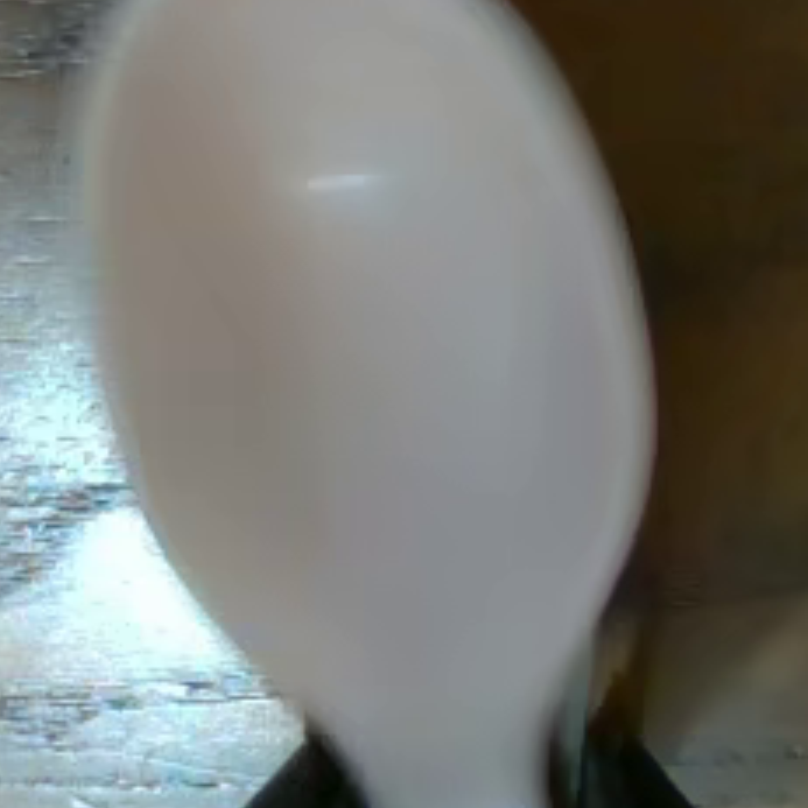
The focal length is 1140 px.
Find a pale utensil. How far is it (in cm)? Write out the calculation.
Pixel: (379, 383)
Edges: (153, 517), (648, 441)
Size in the image = sqrt((648 - 153)^2 + (517 - 441)^2) = 501 px
Physical size ≈ 3.5 cm
Depth = focal length * physical size / size in the image = 1140 * 3.5 / 501 = 8.0 cm
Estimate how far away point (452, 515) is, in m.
0.08
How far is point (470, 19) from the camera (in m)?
0.06
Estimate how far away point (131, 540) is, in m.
0.08
